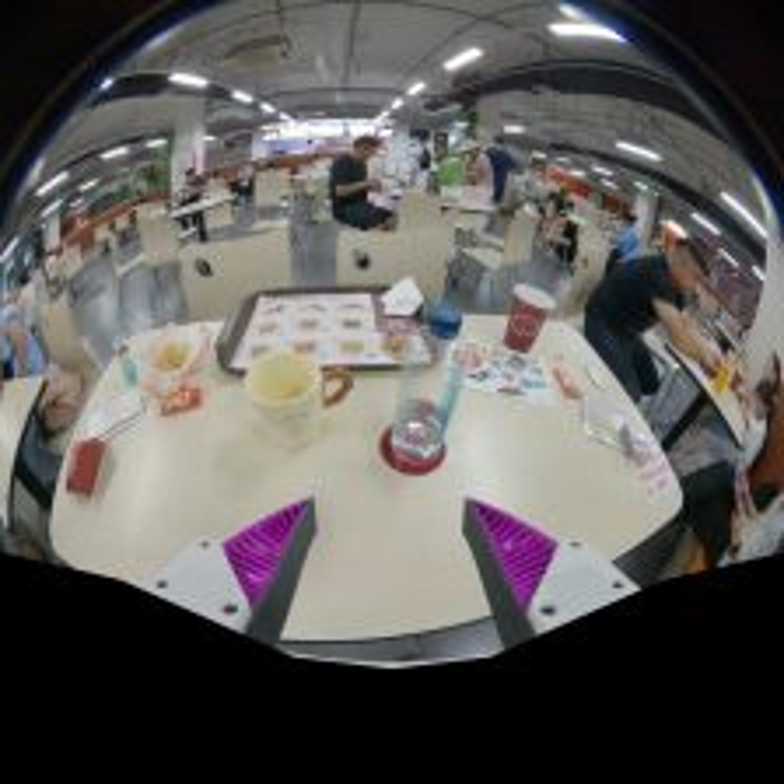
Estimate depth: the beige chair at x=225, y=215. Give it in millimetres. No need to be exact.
2584 mm from the camera.
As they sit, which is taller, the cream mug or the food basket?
It's the cream mug.
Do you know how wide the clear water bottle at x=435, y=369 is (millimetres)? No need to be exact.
60 mm
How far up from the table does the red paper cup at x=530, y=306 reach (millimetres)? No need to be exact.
Its top is 122 mm up.
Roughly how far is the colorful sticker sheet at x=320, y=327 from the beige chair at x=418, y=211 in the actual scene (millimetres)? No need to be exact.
Estimated: 1402 mm.
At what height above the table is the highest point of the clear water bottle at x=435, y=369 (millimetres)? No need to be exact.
It reaches 206 mm.
